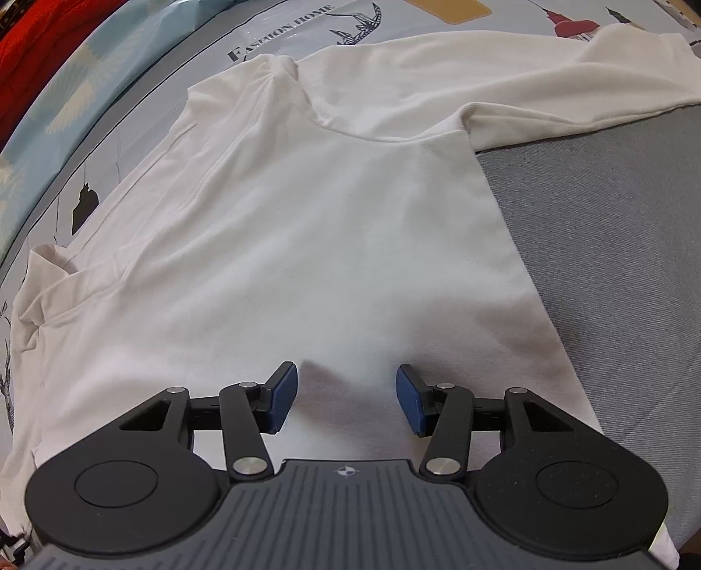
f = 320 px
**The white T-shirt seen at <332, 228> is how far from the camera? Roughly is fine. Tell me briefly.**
Its depth is about 0.19 m.

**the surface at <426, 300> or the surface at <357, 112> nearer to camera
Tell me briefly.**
It looks like the surface at <426, 300> is nearer.

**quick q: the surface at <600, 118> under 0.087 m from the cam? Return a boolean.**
false

